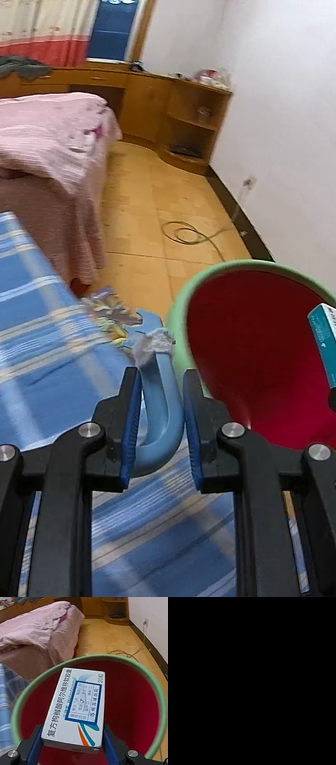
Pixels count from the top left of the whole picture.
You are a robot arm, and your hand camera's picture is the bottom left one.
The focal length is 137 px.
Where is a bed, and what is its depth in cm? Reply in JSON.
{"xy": [18, 639], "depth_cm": 74.4}
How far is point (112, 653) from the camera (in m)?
1.416
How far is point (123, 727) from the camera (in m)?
0.352
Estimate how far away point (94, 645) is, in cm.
163.6
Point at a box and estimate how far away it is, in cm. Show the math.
Position in the image: (76, 706)
Endpoints: (49, 706), (104, 712)
Apparent size = sqrt((104 - 49)^2 + (712 - 706)^2) = 55 px
Actual size: about 4.9 cm
Depth = focal length * actual size / apparent size = 137 * 4.9 / 55 = 12.2 cm
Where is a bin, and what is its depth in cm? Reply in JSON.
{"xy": [163, 703], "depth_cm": 16.5}
